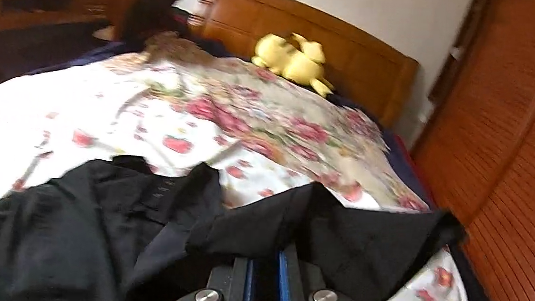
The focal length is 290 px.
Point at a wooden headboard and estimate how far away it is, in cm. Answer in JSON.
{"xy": [370, 72], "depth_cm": 160.8}
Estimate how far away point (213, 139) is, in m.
0.75
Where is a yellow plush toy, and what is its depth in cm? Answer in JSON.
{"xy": [275, 53], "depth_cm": 145.6}
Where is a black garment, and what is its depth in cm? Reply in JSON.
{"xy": [97, 240], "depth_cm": 35.2}
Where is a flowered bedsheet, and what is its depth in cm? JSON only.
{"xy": [172, 105], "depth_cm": 84.0}
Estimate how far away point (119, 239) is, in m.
0.37
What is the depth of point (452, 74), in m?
1.31
